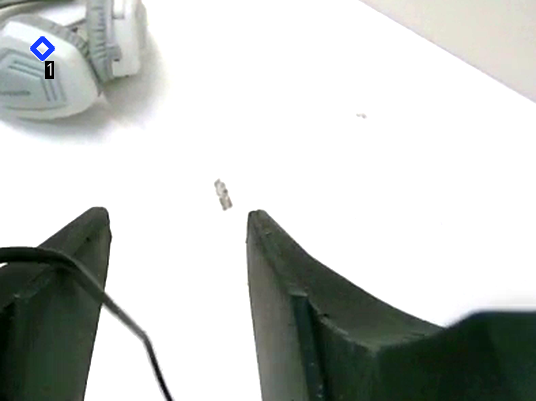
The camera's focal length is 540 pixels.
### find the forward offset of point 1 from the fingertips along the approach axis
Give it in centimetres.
27

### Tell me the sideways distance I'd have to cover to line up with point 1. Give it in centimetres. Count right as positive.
-12

